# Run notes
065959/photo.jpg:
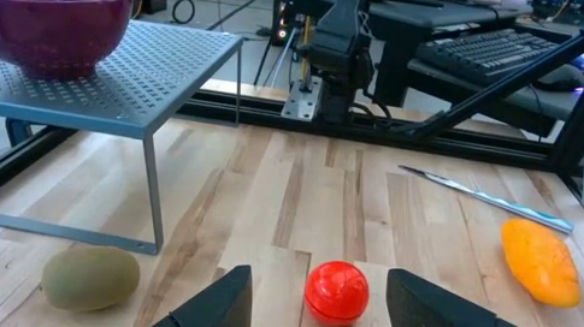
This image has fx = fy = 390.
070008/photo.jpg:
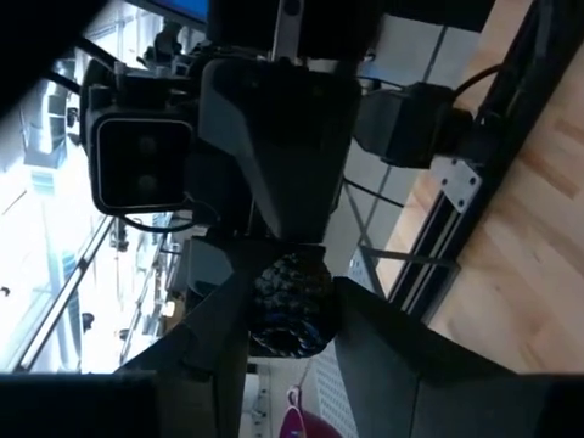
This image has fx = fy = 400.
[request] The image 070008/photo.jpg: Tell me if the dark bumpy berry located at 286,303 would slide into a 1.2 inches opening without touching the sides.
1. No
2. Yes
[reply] 2.
